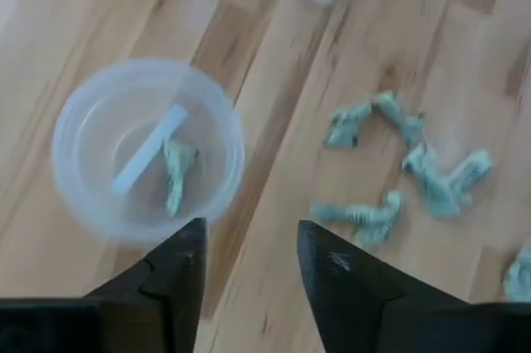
Question: Because of the round cup, which side of the frame is the risky lane, right or left?
Answer: left

Question: Which direction, right or left, would you tug the white strip to get it nearer the middle of the image?
Answer: right

Question: If the camera image were mistakenly flipped horizontally, would the round cup appear to the right or left of the gripper?
Answer: right

